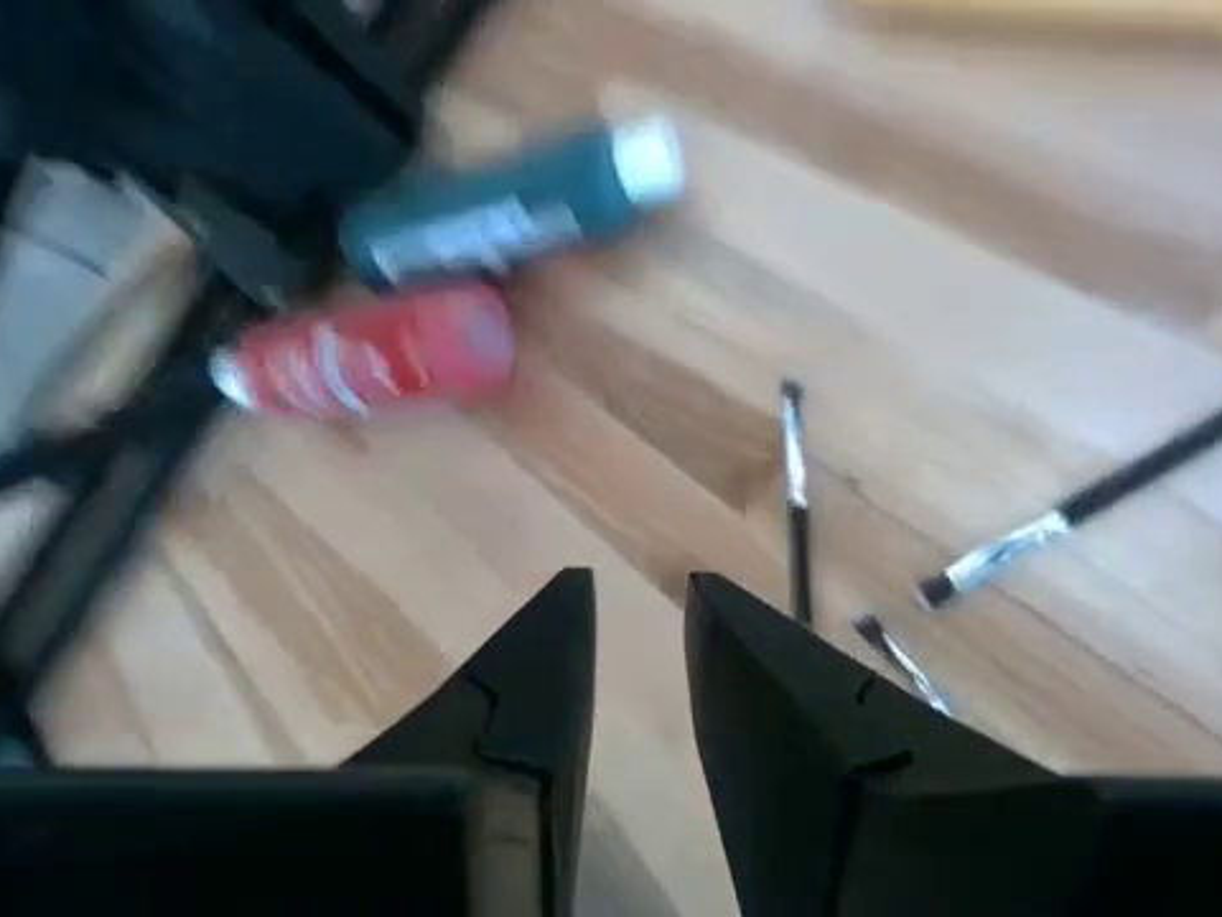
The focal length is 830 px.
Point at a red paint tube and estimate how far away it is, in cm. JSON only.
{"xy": [362, 357], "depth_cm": 37.7}
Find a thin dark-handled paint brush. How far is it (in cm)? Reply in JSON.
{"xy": [1200, 436], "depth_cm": 25.3}
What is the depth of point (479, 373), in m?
0.36
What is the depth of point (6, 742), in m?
0.50
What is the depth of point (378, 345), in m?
0.37
